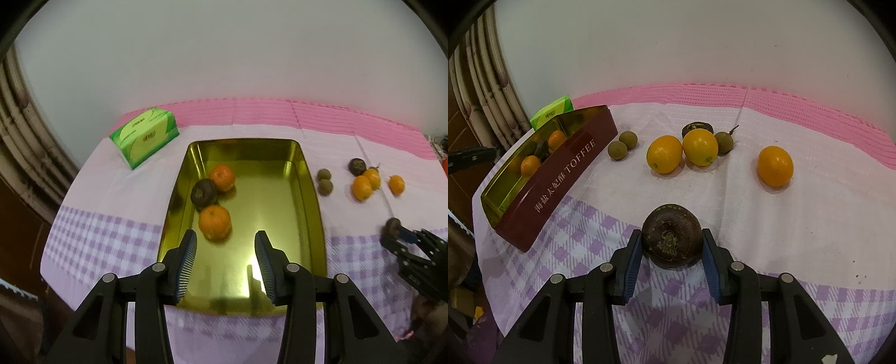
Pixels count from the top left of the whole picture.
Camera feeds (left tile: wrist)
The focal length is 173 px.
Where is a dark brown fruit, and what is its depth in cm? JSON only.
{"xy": [202, 192], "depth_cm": 22.9}
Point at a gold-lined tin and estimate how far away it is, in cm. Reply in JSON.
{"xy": [251, 146], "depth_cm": 26.3}
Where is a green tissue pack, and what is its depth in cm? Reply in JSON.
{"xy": [144, 137], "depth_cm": 29.8}
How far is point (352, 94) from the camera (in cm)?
34.7
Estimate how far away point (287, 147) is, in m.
0.254
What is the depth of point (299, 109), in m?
0.387
